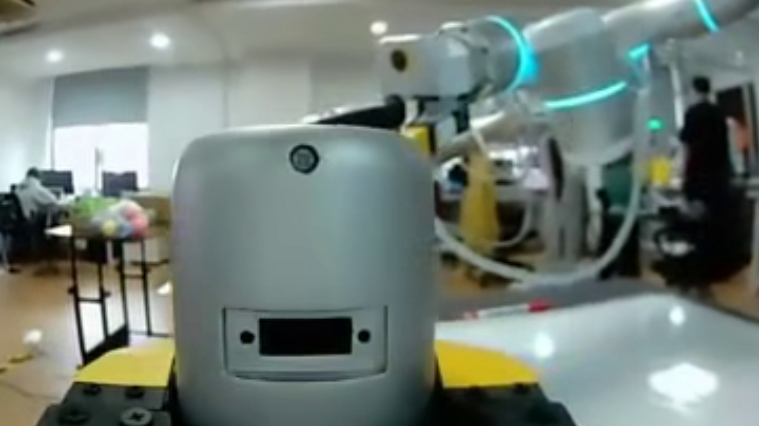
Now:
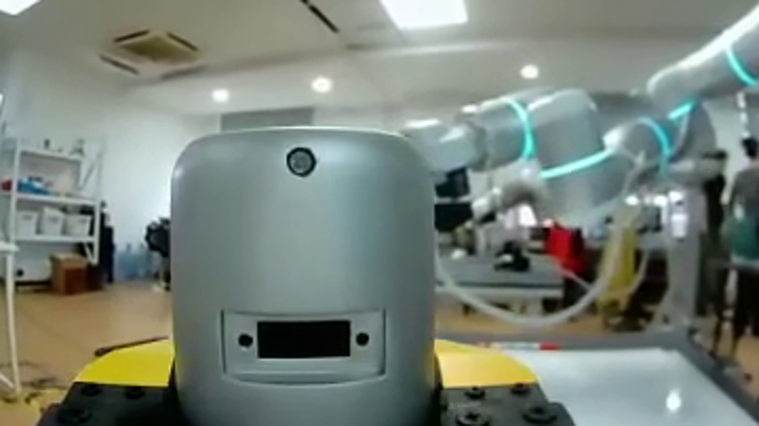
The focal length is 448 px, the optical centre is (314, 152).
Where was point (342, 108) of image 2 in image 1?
[178, 66]
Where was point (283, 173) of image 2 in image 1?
moved
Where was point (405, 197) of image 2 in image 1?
moved
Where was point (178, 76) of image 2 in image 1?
[12, 35]
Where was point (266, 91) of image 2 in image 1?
[103, 49]
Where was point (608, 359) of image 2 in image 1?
[613, 312]
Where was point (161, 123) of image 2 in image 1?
out of view
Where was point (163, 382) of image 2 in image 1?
on the gripper
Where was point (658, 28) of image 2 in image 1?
out of view
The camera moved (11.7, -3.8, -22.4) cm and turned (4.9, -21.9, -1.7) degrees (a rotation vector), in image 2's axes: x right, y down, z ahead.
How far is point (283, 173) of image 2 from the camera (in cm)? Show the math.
Match in image 1: it moved, so can't triangulate
Estimated depth ≈ 7.4 cm
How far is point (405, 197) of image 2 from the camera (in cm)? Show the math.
Match in image 1: it moved, so can't triangulate
Estimated depth ≈ 7.9 cm
